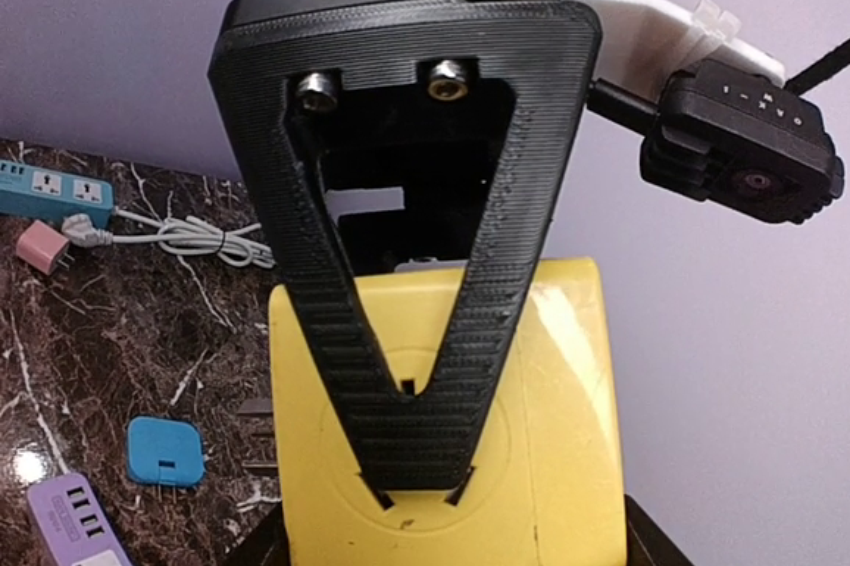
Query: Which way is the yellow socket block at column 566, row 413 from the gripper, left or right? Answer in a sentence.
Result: To bring the tool in line with the yellow socket block at column 566, row 413, nudge it right.
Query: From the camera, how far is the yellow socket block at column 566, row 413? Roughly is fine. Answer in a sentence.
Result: Looking through the camera, the yellow socket block at column 566, row 413 is about 8 centimeters away.
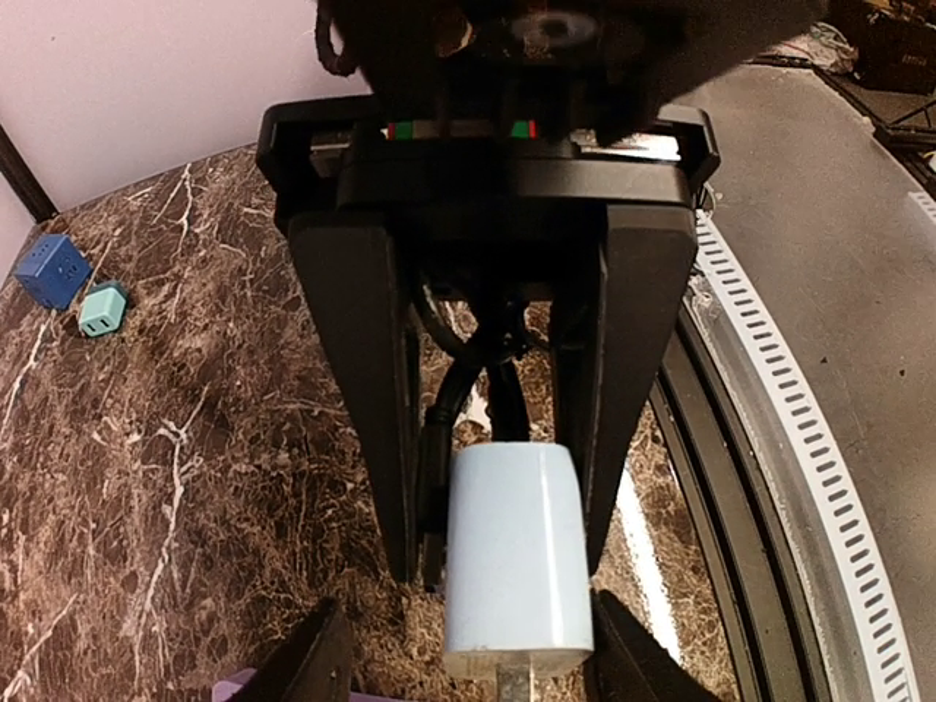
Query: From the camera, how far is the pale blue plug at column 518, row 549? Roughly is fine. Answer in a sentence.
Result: Looking through the camera, the pale blue plug at column 518, row 549 is about 8 centimeters away.
